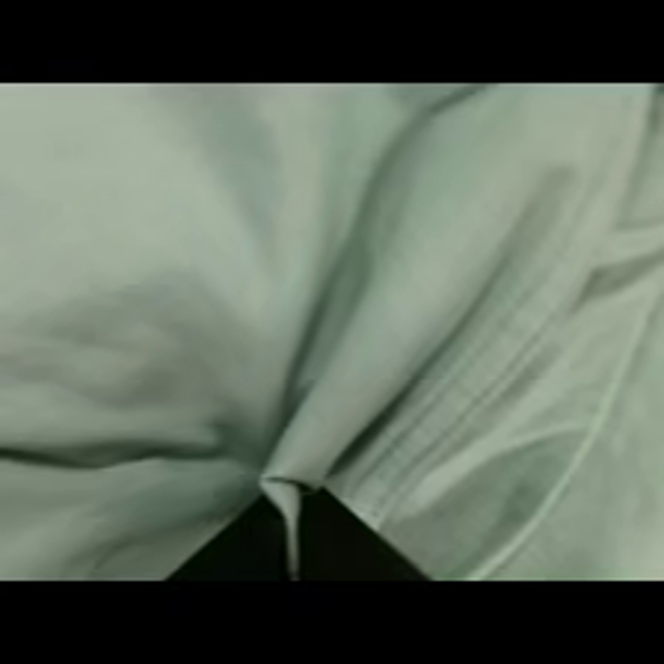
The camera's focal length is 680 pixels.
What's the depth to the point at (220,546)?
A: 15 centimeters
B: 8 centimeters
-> A: 15 centimeters
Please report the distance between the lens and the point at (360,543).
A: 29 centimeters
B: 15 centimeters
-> B: 15 centimeters
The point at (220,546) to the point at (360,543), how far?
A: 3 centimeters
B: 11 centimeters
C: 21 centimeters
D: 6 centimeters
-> A: 3 centimeters
